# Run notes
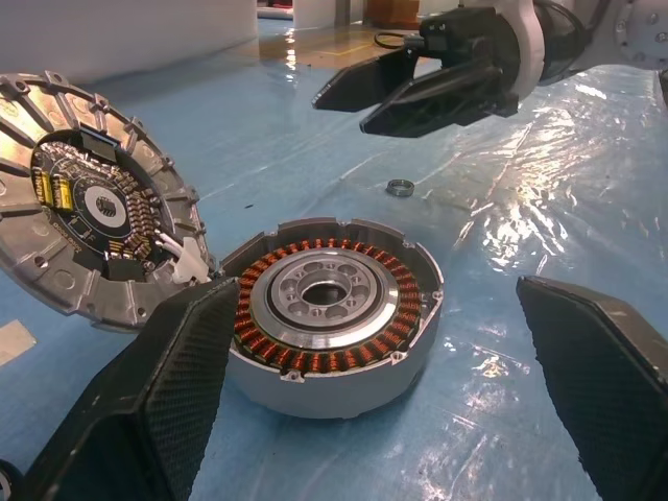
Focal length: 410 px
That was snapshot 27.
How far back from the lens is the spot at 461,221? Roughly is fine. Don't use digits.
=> Twenty-seven centimetres.
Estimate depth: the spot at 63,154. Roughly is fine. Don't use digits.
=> Thirteen centimetres.
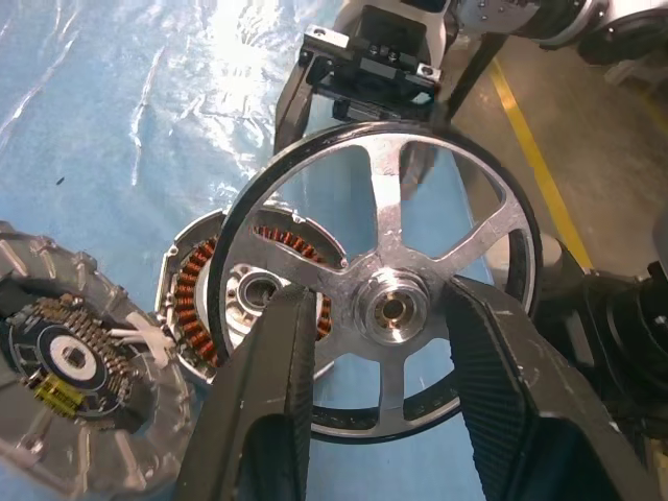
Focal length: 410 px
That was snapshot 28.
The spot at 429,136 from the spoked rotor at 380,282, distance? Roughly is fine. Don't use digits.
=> Three centimetres.
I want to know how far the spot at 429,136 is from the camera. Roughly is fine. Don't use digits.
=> Nine centimetres.
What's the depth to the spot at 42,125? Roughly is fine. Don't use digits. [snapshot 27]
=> Twelve centimetres.
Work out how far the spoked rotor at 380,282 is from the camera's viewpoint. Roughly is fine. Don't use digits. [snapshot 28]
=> Nine centimetres.
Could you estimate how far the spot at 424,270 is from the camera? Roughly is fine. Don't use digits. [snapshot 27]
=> Seventeen centimetres.
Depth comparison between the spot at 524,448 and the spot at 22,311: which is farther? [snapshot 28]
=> The spot at 22,311.
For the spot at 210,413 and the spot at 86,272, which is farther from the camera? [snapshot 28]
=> The spot at 86,272.
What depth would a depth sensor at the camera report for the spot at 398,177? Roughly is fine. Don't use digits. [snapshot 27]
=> Thirty-three centimetres.
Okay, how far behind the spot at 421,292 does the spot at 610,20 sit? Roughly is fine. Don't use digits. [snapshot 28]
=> Nineteen centimetres.
